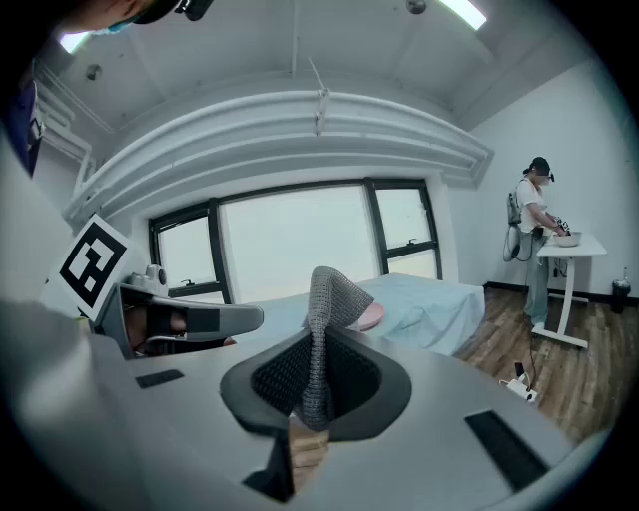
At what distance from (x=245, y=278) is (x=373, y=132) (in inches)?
74.96

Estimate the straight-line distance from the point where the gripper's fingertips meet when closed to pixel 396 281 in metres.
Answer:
1.096

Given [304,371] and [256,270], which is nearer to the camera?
[304,371]

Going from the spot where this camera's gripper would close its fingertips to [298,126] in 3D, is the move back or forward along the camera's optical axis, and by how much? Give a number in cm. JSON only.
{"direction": "forward", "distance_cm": 84.5}

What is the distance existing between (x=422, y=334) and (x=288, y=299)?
892 millimetres

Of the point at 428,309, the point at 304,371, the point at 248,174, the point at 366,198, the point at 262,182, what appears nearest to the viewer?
the point at 304,371

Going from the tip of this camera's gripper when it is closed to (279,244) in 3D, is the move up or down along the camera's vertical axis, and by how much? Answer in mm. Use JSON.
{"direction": "up", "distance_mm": 157}

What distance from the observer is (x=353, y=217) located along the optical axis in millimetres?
1692

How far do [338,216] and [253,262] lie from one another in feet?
3.500

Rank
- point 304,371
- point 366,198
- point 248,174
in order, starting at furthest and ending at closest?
point 366,198 → point 248,174 → point 304,371

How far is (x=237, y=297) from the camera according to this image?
1465mm

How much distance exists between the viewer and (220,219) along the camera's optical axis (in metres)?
1.431

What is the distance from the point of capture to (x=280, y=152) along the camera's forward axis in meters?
1.216

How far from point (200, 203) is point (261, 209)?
69.8 centimetres

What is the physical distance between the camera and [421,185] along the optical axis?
1.767 m

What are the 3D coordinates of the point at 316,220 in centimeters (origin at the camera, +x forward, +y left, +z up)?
(161.9, 2.6, 37.0)

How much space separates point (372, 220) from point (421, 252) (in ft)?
2.816

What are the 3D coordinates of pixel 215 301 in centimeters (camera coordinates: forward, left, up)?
(137.0, 108.7, -50.8)

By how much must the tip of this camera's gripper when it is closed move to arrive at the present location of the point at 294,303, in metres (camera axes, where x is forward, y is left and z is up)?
(0.872, 0.157, -0.284)

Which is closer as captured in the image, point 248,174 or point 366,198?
point 248,174

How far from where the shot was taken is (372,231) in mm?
1687

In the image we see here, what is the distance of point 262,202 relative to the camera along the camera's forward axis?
153.0 cm

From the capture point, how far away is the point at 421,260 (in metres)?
1.796

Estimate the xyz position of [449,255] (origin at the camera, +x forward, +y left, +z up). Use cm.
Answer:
(158.0, -169.3, -2.8)

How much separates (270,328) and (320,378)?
648 millimetres

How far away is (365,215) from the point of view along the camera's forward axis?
5.629 ft

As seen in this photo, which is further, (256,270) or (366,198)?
(366,198)
